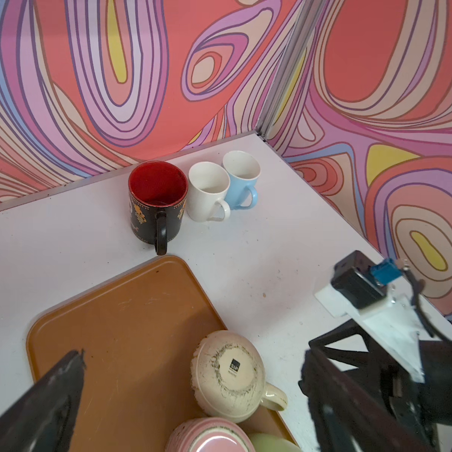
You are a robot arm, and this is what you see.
Would a robot that believes the white mug seen at (232,388) is further left than the black mug seen at (156,181) in this view be mistaken?
a. no
b. yes
b.

Project the centers of the black mug seen at (156,181) and the white mug seen at (232,388) onto the image's horizontal axis. Which end of the resulting interval, left or right, comes from the white mug seen at (232,388)?
a. left
b. right
b.

